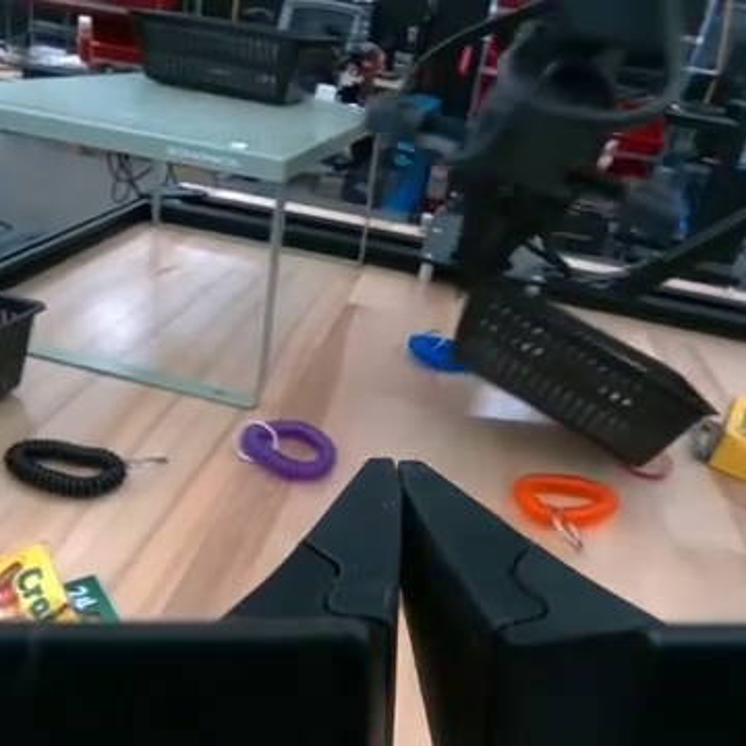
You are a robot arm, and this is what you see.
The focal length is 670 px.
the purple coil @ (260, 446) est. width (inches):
2
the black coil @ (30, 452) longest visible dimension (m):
0.06
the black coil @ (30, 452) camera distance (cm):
34
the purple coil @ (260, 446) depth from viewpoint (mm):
378
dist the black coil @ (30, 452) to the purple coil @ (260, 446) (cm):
12
